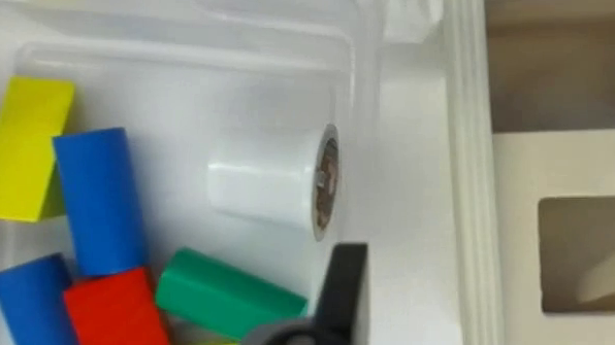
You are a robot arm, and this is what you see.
Operator: From this vantage point, how far off is the spot at pixel (x=114, y=209)?
Robot: 34.0 centimetres
Operator: At what distance from the camera does the spot at pixel (x=143, y=312) appear?
Robot: 34.0 centimetres
Operator: Find the depth of the spot at pixel (x=21, y=127).
Robot: 35.7 centimetres
